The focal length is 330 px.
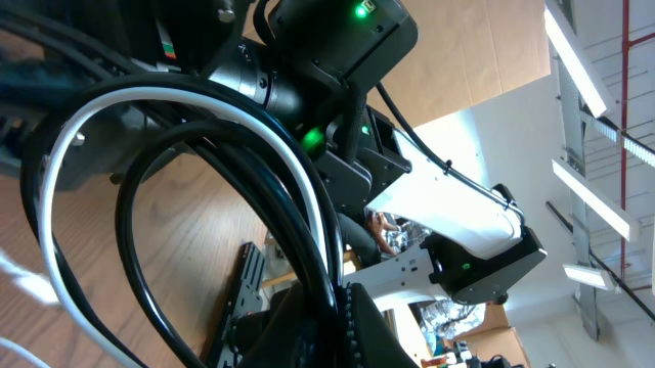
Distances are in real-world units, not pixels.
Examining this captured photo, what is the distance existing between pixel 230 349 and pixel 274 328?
516 millimetres

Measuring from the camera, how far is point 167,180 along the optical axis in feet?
1.81

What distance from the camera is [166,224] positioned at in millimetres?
515

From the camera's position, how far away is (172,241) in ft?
1.68

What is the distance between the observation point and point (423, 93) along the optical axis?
88.2 cm

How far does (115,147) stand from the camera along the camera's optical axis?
129 millimetres

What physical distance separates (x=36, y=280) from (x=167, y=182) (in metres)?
0.24

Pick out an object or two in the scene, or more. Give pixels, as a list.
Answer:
- white cable (209, 100)
- black cable (297, 204)

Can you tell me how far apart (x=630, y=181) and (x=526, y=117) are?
1.14 metres

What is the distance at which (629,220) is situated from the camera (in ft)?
9.37

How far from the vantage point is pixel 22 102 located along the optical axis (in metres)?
0.10

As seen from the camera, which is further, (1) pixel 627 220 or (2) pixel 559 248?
(2) pixel 559 248

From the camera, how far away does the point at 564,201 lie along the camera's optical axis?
4128 millimetres

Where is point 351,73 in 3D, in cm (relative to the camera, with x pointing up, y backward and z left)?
(6.5, -19.5, -1.3)

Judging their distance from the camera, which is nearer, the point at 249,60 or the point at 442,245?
the point at 249,60

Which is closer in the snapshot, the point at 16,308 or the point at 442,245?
the point at 16,308

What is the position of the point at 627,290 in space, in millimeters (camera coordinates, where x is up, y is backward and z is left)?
(-1283, -3975, -3598)

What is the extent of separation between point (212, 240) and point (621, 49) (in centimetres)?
371.4
